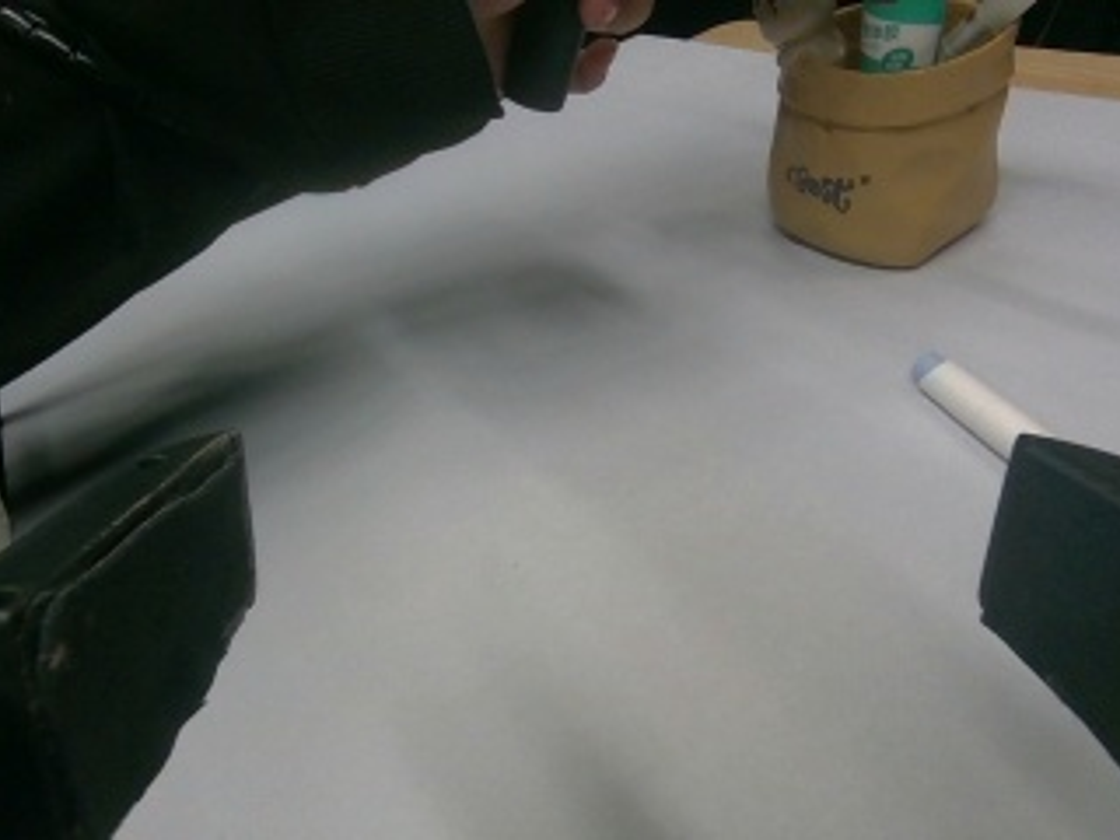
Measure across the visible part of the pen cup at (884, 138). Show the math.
True span ≈ 7.8 cm
Opposite edges: (778, 124), (997, 154)
Span in the image = √((997 − 778)² + (154 − 124)²) = 221 px
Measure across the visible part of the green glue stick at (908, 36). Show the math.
True span ≈ 2.5 cm
Opposite edges: (862, 36), (939, 36)
Span in the image = 939 − 862 = 77 px
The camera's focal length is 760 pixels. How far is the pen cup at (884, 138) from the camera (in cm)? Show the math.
Depth = focal length × true span ÷ span in the image = 760 × 7.8 ÷ 221 = 26.8 cm
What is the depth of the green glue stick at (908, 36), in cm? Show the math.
Depth = focal length × true span ÷ span in the image = 760 × 2.5 ÷ 77 = 24.7 cm
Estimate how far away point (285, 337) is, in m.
0.370
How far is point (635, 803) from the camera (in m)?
0.172
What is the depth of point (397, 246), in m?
0.414
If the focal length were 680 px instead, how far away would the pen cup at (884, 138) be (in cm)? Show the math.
Depth = focal length × true span ÷ span in the image = 680 × 7.8 ÷ 221 = 24.0 cm
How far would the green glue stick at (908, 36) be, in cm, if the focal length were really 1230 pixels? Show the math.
Depth = focal length × true span ÷ span in the image = 1230 × 2.5 ÷ 77 = 39.9 cm
